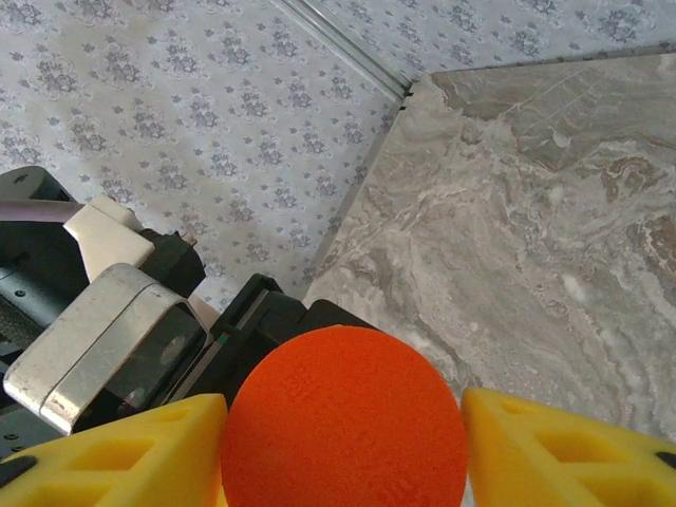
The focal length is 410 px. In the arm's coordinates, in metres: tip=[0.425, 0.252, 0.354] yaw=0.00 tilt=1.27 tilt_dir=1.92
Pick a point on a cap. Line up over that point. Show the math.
Cap: pixel (343, 406)
Going straight down, the gripper lands at: (344, 410)
Offset right in the image ≈ 0.007 m
Offset up in the image ≈ -0.002 m
Image right, in the arm's axes = (cos(yaw), sin(yaw)) = (cos(0.00), sin(0.00)) = (1.000, 0.000)
Image up, in the arm's axes = (-sin(yaw), cos(yaw)) = (0.000, 1.000)
Move = offset right × image right + offset up × image up = 0.007 × (1.000, 0.000) + (-0.002) × (0.000, 1.000) = (0.007, -0.002) m
Target = tip + move = (0.425, 0.252) + (0.007, -0.002) = (0.432, 0.250) m
Distance to move = √(0.007² + (-0.002)²) = 0.007 m
Lined up before moving (within 0.02 m)? 0.007 < 0.02, so yes
